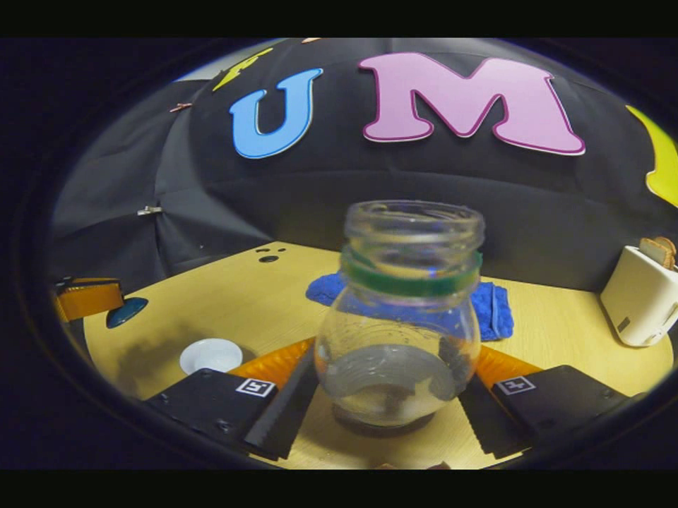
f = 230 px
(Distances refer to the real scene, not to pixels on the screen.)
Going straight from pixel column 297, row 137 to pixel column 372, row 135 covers nineteen centimetres.
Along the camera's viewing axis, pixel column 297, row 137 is fifty centimetres out.
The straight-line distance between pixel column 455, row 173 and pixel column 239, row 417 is forty-eight centimetres.
